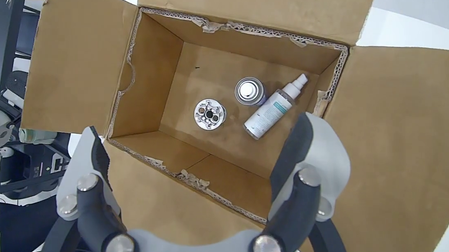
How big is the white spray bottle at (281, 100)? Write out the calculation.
Physical span ≈ 14.4 cm
Opposite edges: (248, 134), (306, 76)
Span in the image = √((306 - 248)² + (134 - 76)²) = 82 px
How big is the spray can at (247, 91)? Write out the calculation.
Physical span ≈ 5.0 cm
Opposite edges: (234, 91), (264, 91)
Span in the image = 264 - 234 = 30 px
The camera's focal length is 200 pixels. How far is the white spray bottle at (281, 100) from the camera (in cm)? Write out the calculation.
Distance from the camera = focal length × physical span / span in the image = 200 × 14.4 / 82 = 35.1 cm
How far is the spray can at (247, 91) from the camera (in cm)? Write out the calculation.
Distance from the camera = focal length × physical span / span in the image = 200 × 5.0 / 30 = 33.3 cm
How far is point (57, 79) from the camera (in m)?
0.290
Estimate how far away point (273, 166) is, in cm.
37.9
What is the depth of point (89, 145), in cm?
9.7
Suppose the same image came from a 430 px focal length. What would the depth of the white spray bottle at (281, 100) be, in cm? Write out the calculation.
Distance from the camera = focal length × physical span / span in the image = 430 × 14.4 / 82 = 75.5 cm
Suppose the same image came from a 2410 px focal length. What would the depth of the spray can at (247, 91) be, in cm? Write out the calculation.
Distance from the camera = focal length × physical span / span in the image = 2410 × 5.0 / 30 = 401.7 cm
